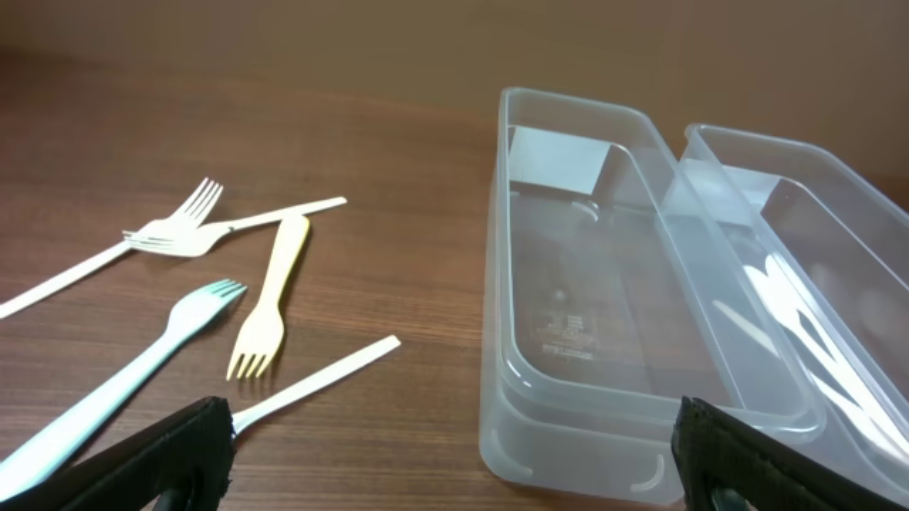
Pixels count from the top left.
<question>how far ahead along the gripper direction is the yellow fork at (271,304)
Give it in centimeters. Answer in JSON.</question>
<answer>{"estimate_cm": 18.5}</answer>
